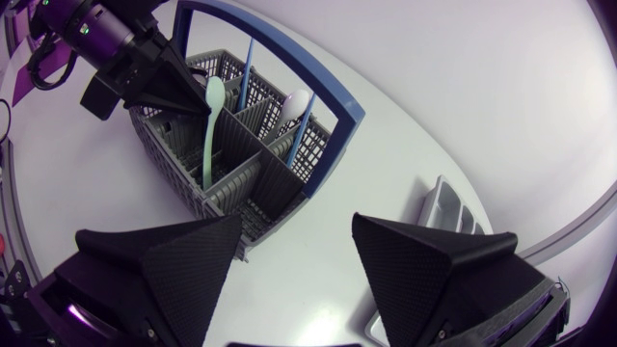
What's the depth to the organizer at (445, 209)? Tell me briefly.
Roughly 419 mm from the viewpoint.
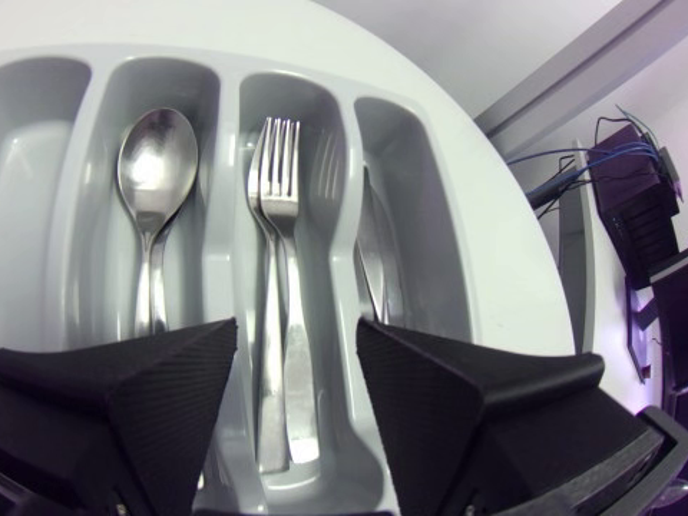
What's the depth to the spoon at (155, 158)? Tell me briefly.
Roughly 136 mm from the viewpoint.
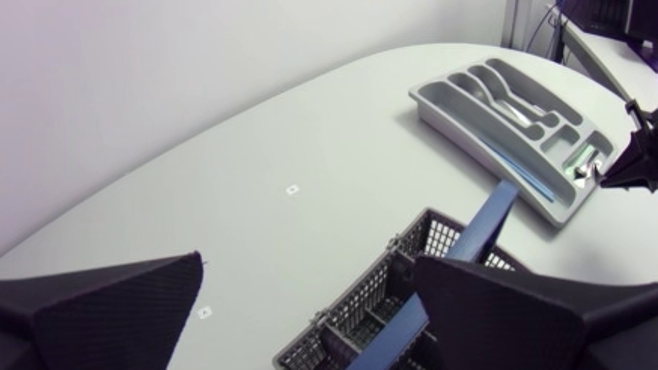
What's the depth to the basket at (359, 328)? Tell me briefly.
Roughly 354 mm from the viewpoint.
